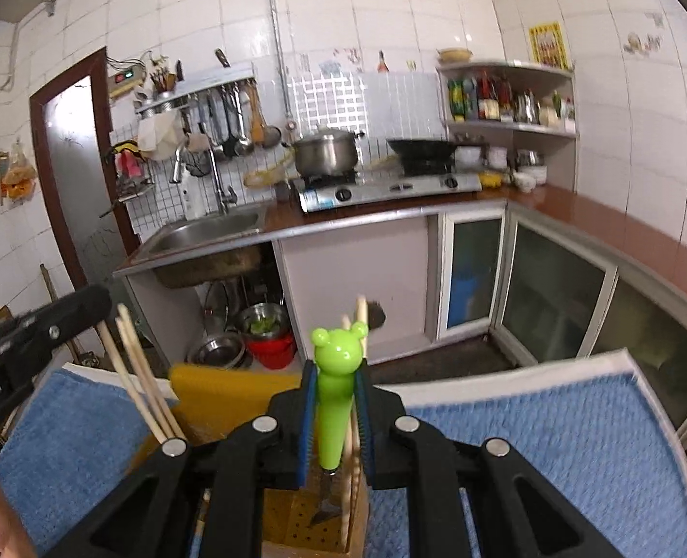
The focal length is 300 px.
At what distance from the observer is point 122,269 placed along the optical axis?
2.786 ft

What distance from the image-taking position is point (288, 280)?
3.408ft

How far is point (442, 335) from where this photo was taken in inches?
50.59

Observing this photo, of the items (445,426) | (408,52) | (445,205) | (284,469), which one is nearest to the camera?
(284,469)

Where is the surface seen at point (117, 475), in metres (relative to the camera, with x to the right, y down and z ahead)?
(-0.275, 0.238, 0.222)

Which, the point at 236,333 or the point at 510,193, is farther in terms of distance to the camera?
the point at 236,333

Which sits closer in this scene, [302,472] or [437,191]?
[302,472]

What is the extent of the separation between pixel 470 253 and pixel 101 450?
1263mm

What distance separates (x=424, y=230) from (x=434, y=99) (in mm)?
861

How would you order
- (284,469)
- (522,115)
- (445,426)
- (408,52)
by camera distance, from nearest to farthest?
(284,469), (445,426), (522,115), (408,52)

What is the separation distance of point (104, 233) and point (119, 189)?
44.0 centimetres

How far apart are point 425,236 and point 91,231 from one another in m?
1.800

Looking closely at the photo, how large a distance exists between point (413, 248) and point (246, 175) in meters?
0.837

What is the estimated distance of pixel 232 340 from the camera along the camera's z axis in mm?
1267

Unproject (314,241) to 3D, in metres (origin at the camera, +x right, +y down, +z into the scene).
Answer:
(-0.099, -0.128, 1.002)

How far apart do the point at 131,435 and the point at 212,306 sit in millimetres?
1284

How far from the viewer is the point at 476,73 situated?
3.804 ft

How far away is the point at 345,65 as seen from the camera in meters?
1.204

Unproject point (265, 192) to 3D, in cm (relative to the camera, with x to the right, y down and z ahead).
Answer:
(-37.7, -42.4, 137.5)

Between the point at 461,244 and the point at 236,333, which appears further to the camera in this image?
the point at 236,333

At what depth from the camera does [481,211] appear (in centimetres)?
104.4

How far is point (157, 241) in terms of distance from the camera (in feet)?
3.528

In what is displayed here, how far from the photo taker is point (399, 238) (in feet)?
3.566
